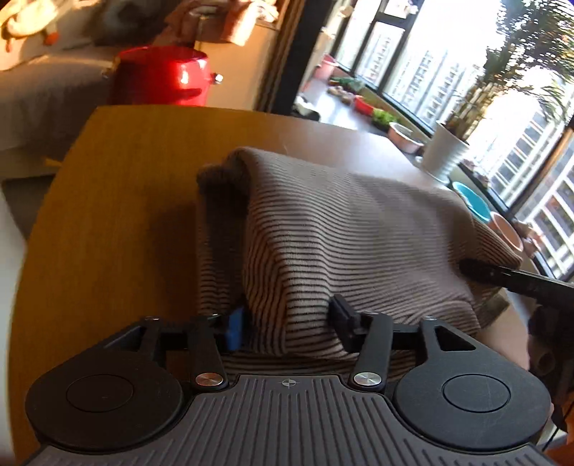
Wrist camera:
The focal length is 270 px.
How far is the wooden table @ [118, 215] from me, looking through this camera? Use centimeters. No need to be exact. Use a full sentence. In camera coordinates, the wooden table @ [118, 215] has a depth of 19 cm.
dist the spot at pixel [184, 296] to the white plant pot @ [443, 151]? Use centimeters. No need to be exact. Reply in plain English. Straight-line distance, the spot at pixel [184, 296] to the white plant pot @ [443, 151]: 198 cm.
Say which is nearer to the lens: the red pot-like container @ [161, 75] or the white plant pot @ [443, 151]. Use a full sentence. Of the white plant pot @ [443, 151] and the red pot-like container @ [161, 75], the one nearer the lens is the red pot-like container.
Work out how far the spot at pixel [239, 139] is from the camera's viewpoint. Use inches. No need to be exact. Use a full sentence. From where the picture was taken, the spot at pixel [239, 139] is about 13 in away.
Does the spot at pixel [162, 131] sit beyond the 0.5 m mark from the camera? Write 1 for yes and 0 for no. 0
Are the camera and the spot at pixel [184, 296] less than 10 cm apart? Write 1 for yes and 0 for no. 0
